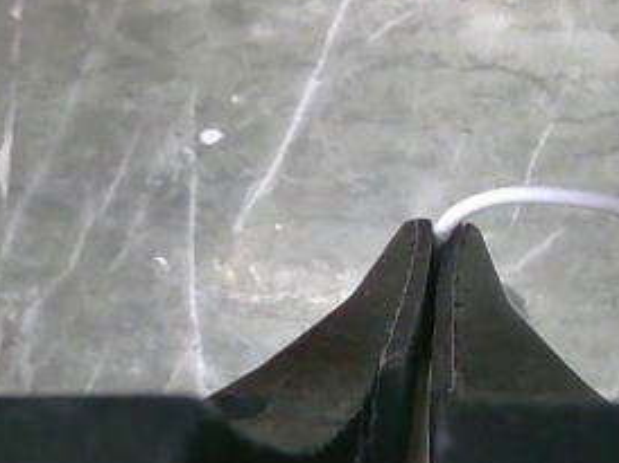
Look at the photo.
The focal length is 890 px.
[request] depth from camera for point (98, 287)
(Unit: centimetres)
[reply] ~33.0 centimetres
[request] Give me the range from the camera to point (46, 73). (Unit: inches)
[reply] ~13.1 inches
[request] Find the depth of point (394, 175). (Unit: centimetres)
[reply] ~27.4 centimetres
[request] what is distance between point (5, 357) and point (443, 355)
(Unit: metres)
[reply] ~0.291 metres
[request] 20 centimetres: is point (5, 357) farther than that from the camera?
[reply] Yes
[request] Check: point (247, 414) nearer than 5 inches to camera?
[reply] Yes
